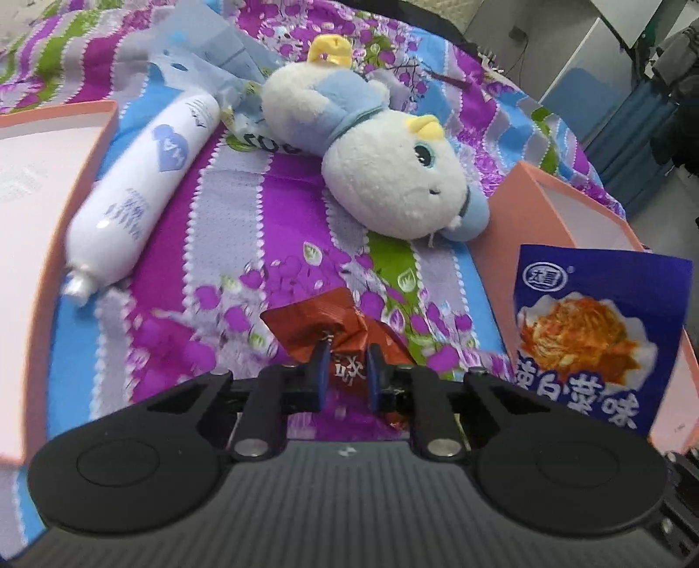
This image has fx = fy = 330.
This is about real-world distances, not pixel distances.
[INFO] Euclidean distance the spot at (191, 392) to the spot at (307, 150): 0.27m
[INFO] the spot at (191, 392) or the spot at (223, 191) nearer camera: The spot at (191, 392)
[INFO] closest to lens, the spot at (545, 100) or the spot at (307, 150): The spot at (307, 150)
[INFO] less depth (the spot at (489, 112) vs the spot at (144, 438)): The spot at (144, 438)
